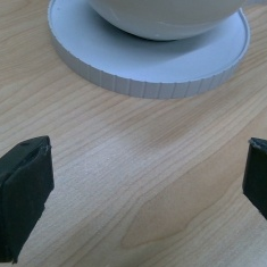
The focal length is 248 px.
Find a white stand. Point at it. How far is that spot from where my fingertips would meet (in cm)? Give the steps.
Where the fingertips would meet: at (146, 152), depth ≈ 11.4 cm
White stand: at (151, 63), depth ≈ 17.8 cm
Ahead = object depth - fingertip depth = 17.8 - 11.4 = 6.4 cm
Right of the fingertips ≈ 1.0 cm
Down from the fingertips ≈ -6.0 cm
Distance = √(ahead² + right² + down²) = √(6.4² + 1.0² + (-6.0)²) = 8.8 cm
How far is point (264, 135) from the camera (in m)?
0.165
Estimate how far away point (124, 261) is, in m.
0.118
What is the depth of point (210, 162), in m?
0.151
